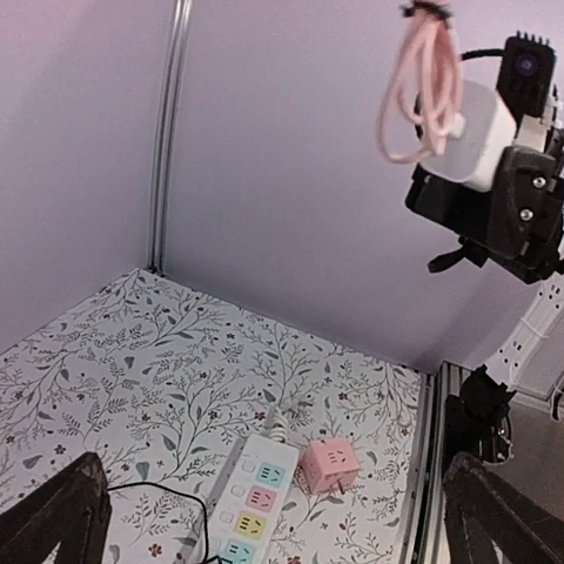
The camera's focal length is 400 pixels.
With the camera's leftward direction counted as positive, is the sideways correction the gripper needs to line up with the plug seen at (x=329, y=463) positive or negative?
Answer:
Negative.
Would denying that the plug is to the right of the power strip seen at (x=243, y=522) be a mistake?
Answer:
Yes.
